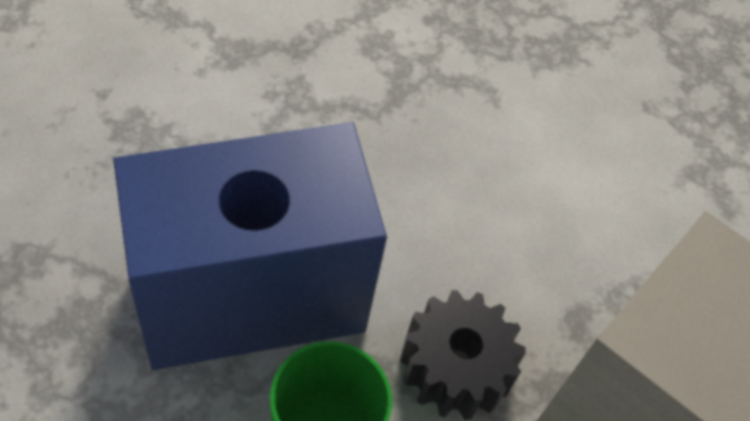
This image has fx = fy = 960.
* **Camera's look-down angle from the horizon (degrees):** 58
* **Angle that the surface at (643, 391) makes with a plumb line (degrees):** 0
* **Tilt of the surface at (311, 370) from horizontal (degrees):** 88
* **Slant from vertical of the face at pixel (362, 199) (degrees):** 90
